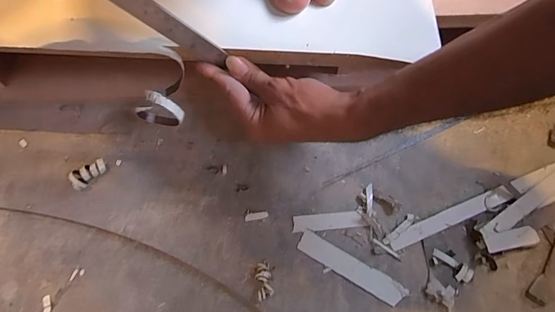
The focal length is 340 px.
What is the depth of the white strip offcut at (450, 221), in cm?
40.3
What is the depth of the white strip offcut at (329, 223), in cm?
40.5
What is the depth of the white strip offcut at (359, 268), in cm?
38.1
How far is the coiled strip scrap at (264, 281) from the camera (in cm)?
36.8
